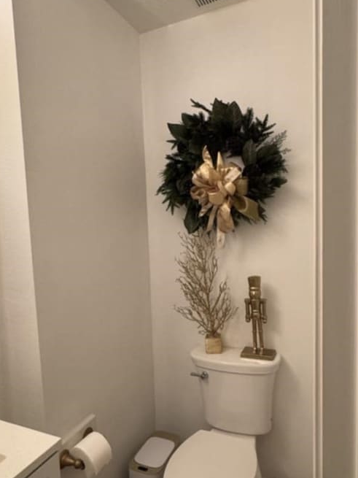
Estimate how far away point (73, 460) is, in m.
1.194
